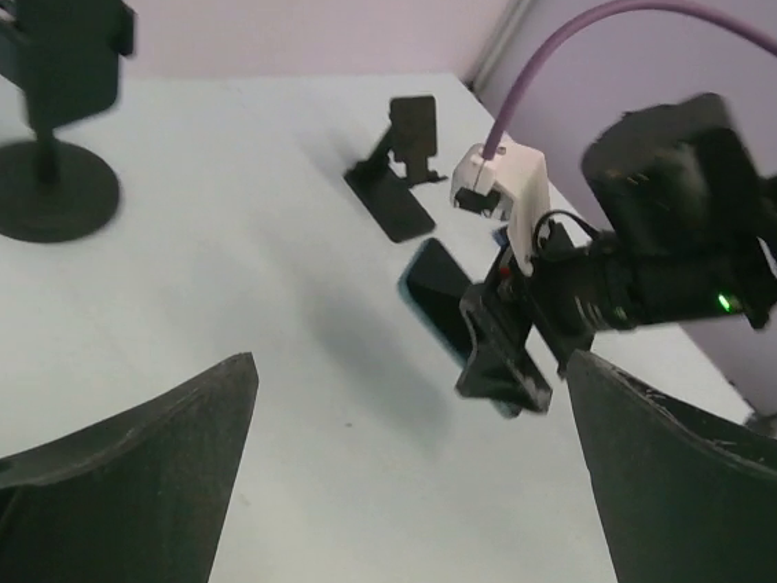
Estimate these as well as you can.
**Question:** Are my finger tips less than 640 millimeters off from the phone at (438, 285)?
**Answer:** yes

